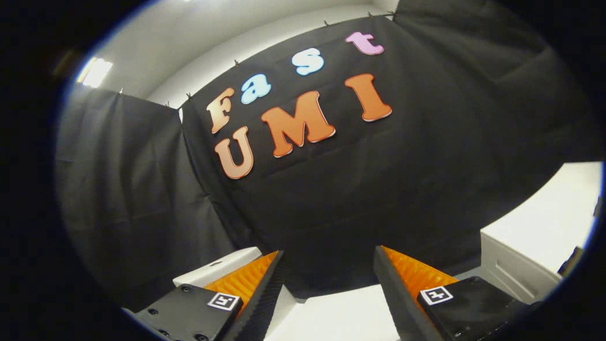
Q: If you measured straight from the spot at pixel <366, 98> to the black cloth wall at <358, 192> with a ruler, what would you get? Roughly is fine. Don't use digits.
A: six hundred forty-four millimetres
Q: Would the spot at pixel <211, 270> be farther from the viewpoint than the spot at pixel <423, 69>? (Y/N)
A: N
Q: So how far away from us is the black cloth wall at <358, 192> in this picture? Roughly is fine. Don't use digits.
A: one thousand twenty-five millimetres
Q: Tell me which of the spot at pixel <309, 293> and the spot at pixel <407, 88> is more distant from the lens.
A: the spot at pixel <309, 293>
